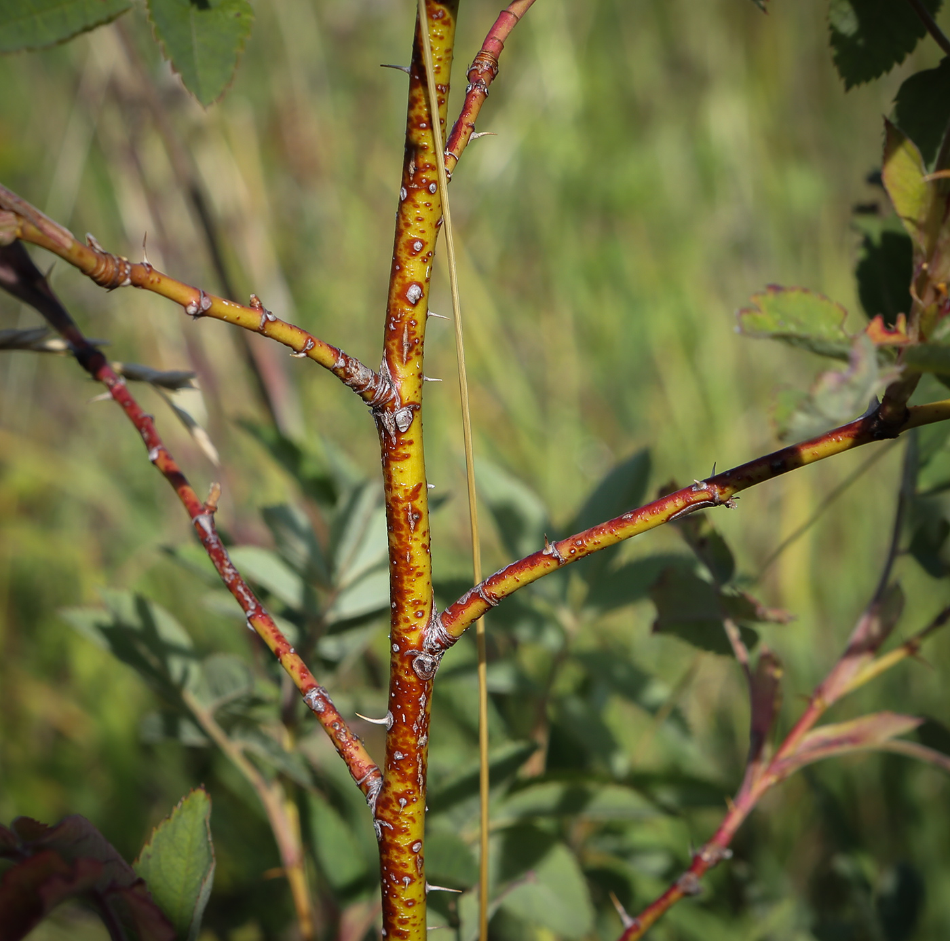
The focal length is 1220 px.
[INFO] the green leaflet at (797, 320) est. width: 1 centimetre
[INFO] the green leaflet at (797, 320) distance to camera: 21 centimetres
